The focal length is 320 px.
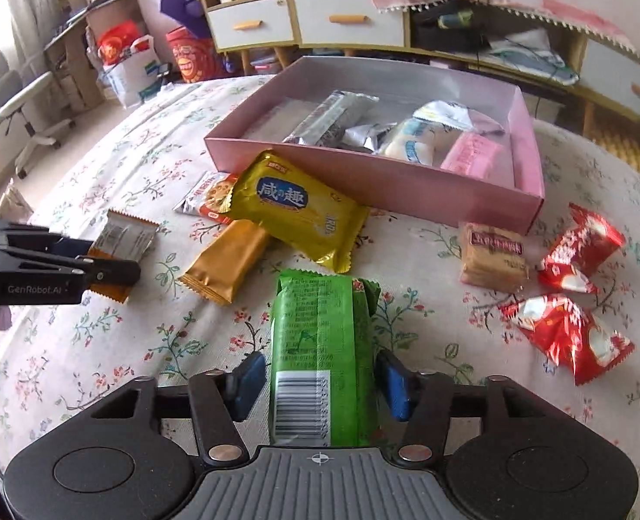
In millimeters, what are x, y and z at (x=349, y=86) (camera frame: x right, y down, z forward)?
(35, -206, 344)

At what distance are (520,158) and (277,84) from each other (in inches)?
9.66

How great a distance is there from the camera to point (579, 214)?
17.2cm

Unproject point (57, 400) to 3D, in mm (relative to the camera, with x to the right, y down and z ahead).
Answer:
(-192, 98, 160)

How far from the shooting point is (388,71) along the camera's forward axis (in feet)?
1.03

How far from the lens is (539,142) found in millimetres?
266

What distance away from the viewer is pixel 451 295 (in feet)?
0.59

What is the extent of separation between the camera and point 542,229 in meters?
0.20

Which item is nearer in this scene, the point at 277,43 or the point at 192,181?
the point at 192,181

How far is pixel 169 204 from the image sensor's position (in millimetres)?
264

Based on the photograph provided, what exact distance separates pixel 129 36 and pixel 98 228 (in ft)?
5.47

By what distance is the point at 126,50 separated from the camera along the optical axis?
120.2 centimetres

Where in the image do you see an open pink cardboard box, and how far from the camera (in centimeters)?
[377, 185], 21.1 centimeters

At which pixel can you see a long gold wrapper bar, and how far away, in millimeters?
(225,263), 198 millimeters

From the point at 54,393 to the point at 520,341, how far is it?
31.6 centimetres

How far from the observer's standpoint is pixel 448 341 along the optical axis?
16.3 cm

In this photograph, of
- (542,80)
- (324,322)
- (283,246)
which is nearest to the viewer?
(324,322)

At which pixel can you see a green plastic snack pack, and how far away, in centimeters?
(321, 354), 11.0 centimeters

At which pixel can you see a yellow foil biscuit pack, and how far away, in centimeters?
(290, 211), 19.5 centimeters

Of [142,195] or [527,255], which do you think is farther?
[142,195]

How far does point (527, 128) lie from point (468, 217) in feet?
0.38

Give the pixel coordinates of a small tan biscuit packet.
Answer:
(492,254)
